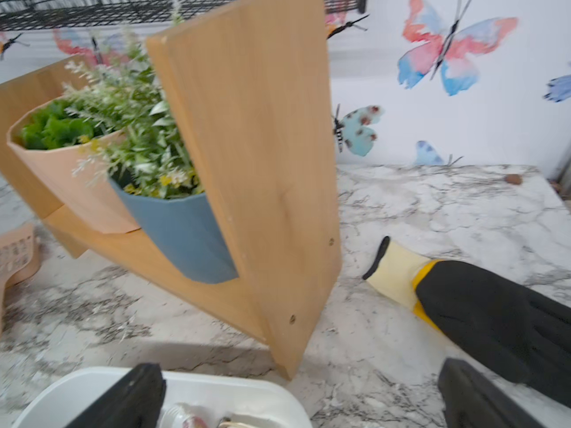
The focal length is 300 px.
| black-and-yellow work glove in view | Y |
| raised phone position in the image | can't see any raised phone |
